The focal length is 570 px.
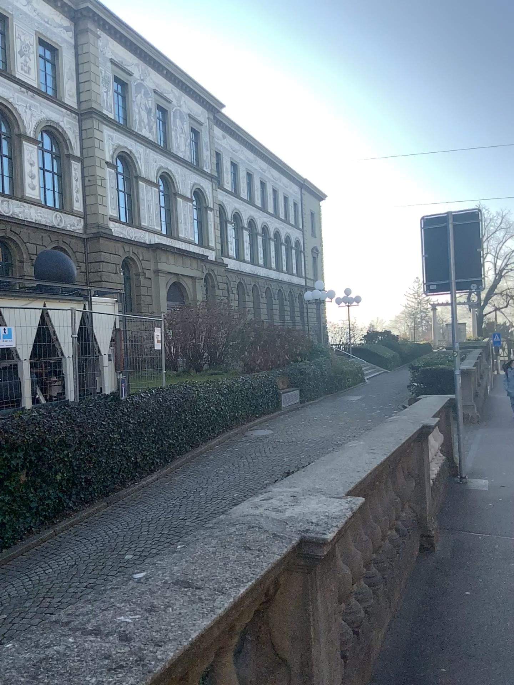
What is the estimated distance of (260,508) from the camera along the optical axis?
1996 mm

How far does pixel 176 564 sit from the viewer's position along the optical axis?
4.81 ft

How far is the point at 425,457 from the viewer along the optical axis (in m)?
4.86

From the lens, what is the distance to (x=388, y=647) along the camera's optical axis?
10.2 ft

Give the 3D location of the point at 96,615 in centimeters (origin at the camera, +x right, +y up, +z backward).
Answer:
(-33, -58, -117)

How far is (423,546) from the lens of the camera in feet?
15.3

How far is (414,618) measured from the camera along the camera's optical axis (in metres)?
3.44

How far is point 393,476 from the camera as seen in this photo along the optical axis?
4047mm

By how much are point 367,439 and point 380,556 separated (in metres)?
0.73

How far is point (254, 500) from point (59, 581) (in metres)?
0.83

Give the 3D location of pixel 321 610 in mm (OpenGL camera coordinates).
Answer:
(231, -970, -2002)

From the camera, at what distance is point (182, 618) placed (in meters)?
1.19

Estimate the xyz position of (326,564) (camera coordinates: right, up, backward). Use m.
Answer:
(0.25, -0.80, -1.98)

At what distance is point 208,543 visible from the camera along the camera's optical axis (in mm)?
1639
